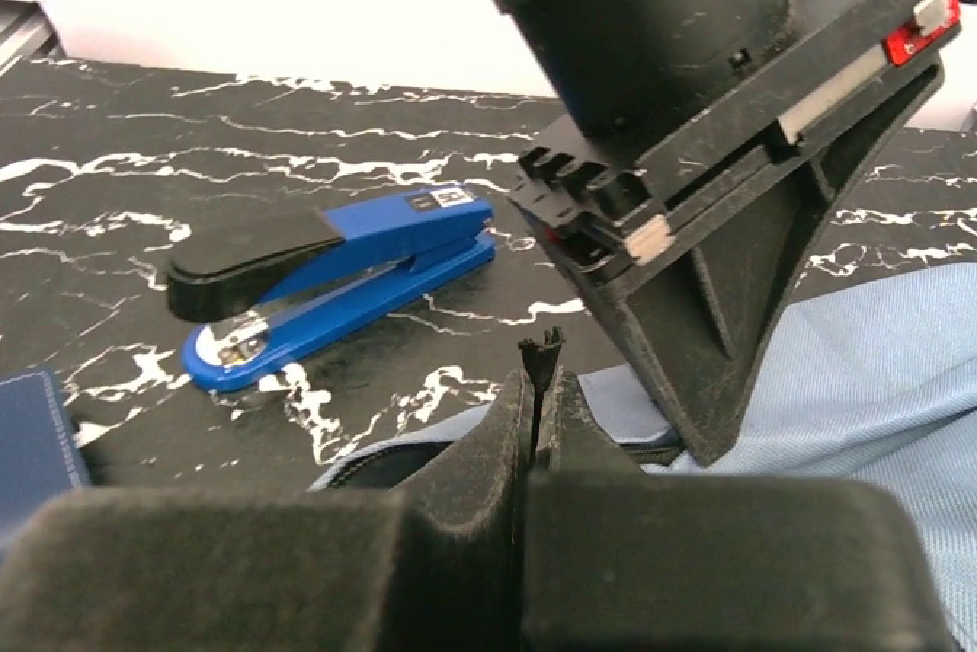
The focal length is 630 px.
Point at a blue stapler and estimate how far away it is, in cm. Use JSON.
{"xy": [404, 240], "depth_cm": 28.9}
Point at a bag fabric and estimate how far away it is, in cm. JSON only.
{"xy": [974, 386], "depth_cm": 20.6}
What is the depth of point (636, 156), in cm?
12.2
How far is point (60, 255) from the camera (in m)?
0.297
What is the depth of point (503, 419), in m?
0.106
